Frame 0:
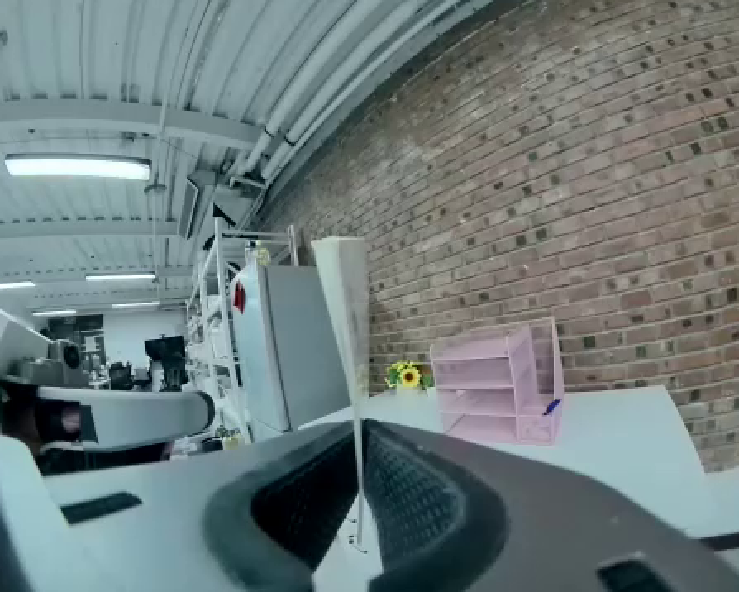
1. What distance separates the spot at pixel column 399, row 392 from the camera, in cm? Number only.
118.7
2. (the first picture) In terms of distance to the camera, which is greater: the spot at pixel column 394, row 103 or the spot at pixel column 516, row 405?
spot at pixel column 394, row 103
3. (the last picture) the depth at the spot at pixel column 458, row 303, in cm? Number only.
104.0
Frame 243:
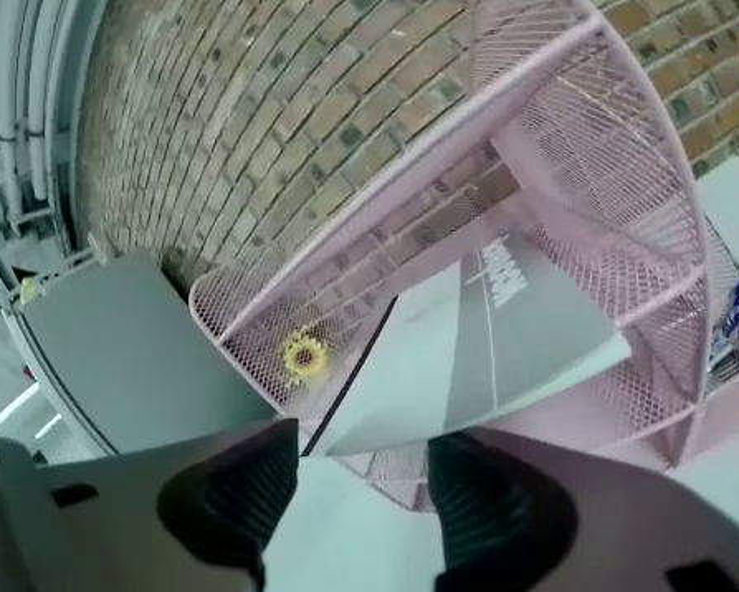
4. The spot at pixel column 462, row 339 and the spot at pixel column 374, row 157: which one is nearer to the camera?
spot at pixel column 462, row 339
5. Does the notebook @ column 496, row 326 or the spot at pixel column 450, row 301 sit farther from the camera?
spot at pixel column 450, row 301
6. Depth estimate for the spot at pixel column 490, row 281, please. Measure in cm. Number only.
15.0
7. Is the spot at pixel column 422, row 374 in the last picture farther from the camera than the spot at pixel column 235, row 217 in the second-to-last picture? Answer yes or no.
No.
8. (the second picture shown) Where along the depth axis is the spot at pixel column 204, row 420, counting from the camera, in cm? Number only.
63.7
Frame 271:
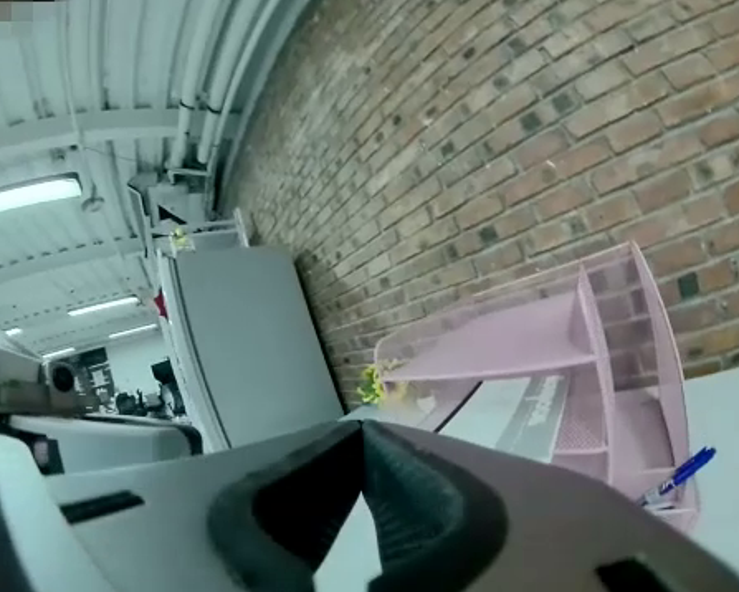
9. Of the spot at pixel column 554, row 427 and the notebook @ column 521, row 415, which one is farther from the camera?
notebook @ column 521, row 415
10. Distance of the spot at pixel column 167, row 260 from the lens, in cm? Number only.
73.8
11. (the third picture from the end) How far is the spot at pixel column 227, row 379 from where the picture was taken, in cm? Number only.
201.0
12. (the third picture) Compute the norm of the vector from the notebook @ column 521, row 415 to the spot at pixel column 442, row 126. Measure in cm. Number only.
63.2
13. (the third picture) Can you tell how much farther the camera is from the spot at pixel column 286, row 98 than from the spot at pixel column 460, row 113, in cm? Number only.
48.7
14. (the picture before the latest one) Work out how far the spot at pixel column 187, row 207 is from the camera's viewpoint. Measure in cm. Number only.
64.1
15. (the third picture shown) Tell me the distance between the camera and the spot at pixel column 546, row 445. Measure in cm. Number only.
16.5
